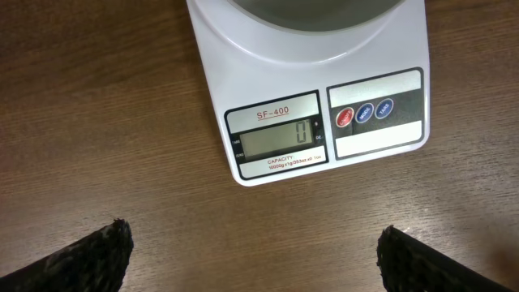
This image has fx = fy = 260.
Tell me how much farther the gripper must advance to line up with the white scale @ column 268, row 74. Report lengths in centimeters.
About 11.1 centimeters along the axis.
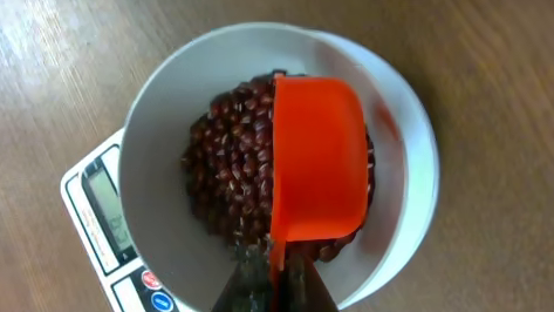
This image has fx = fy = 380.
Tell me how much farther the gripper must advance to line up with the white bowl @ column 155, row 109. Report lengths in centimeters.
About 8.9 centimeters along the axis.
